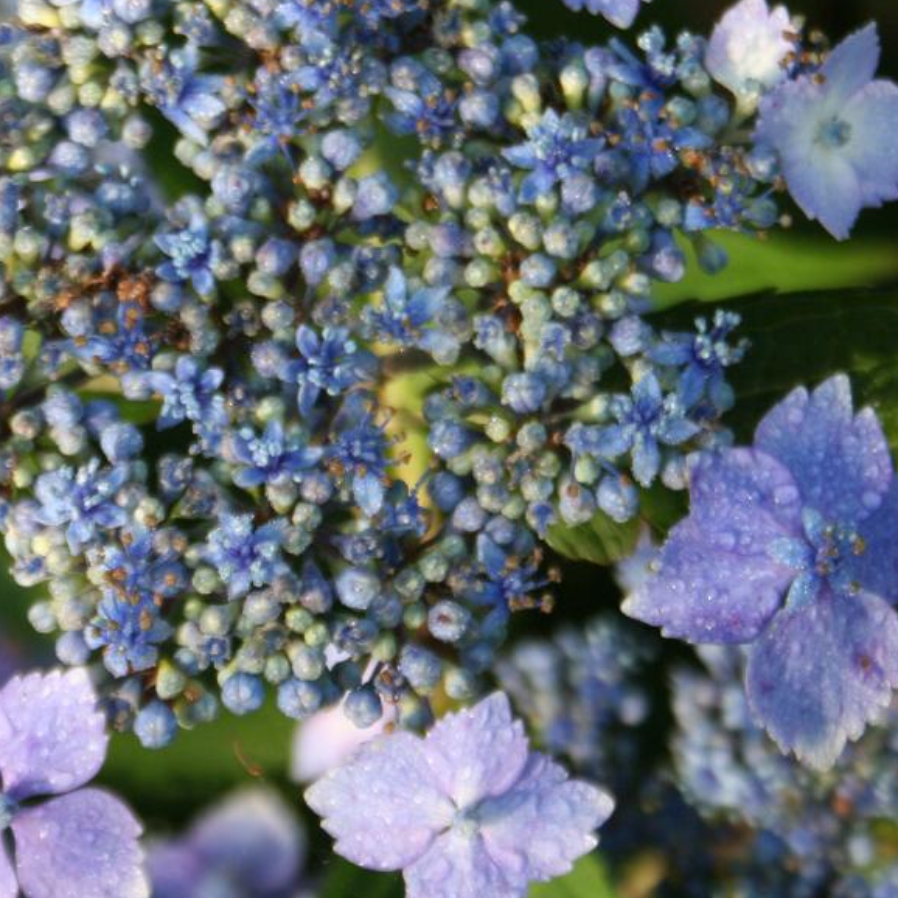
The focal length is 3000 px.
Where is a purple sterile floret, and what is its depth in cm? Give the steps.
Pixel: (797, 567)
Edges: (797, 754), (802, 392)
Size in pixels = √((802 - 797)² + (754 - 392)²) = 362 px
Real size ≈ 3.4 cm
Distance = focal length × real size / size in pixels = 3000 × 3.4 / 362 = 28.2 cm
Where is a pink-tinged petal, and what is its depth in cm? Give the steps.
Pixel: (724, 553)
Edges: (681, 637), (772, 457)
Size in pixels = √((772 - 681)² + (637 - 457)²) = 202 px
Real size ≈ 1.9 cm
Distance = focal length × real size / size in pixels = 3000 × 1.9 / 202 = 28.2 cm
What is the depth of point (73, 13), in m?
0.29
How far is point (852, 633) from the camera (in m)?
0.28
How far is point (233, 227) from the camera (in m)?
0.29
